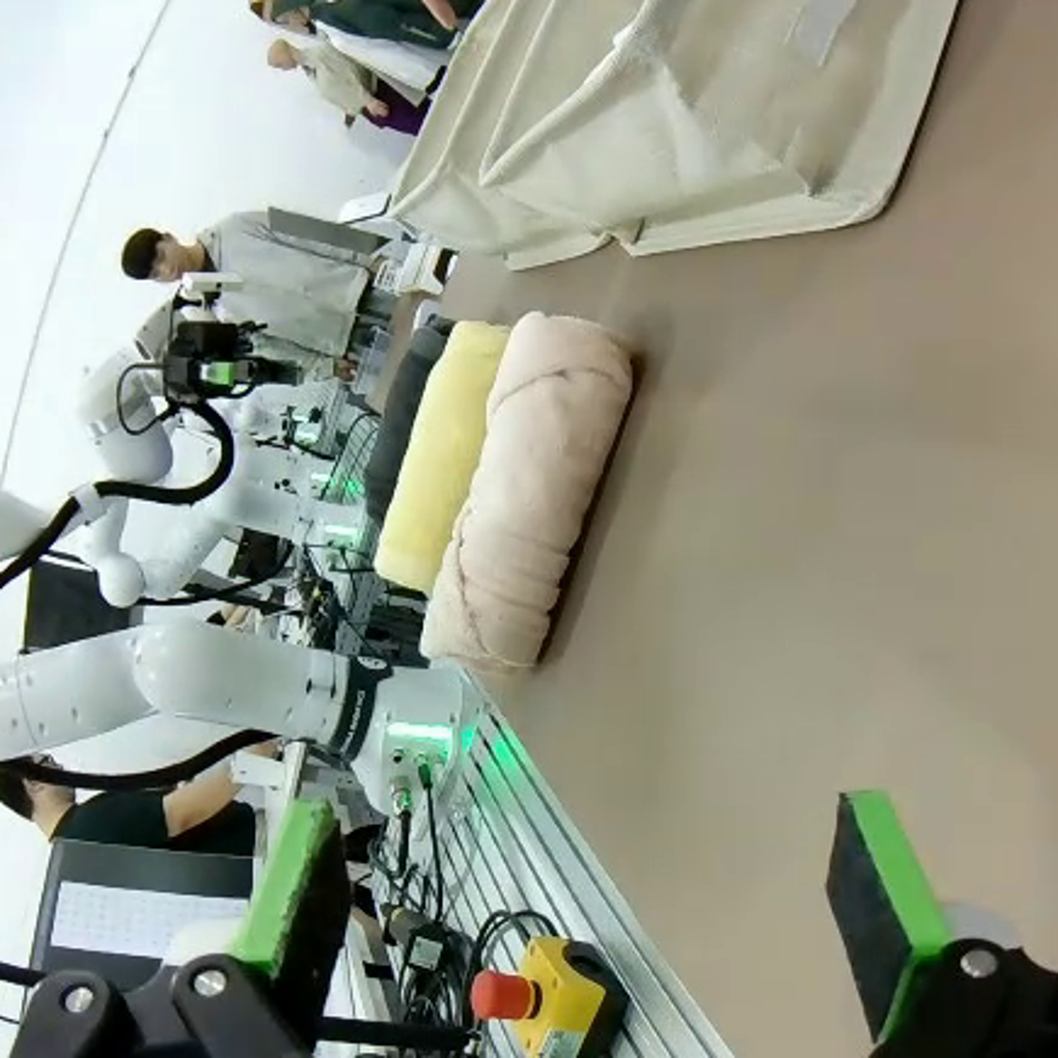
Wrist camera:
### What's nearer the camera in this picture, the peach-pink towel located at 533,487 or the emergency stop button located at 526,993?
Looks like the peach-pink towel.

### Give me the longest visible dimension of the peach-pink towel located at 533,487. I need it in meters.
Best guess, 0.21 meters.

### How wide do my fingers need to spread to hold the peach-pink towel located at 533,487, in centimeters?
It measures about 7 centimeters.

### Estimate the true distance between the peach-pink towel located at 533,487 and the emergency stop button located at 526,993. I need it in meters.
About 0.37 meters.

